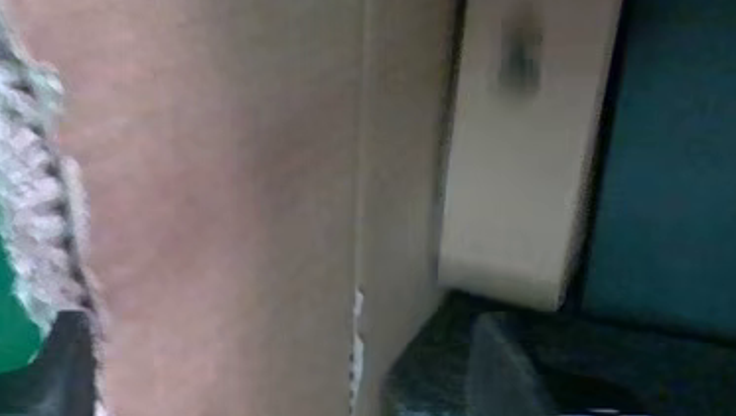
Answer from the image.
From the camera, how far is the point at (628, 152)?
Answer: Around 34.1 cm.
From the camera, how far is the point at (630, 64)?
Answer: Around 33.2 cm.
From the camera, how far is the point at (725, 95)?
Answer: Around 32.3 cm.
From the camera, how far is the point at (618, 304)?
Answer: Around 35.8 cm.
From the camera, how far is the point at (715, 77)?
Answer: Around 32.3 cm.
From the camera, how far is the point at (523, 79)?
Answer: Around 31.3 cm.
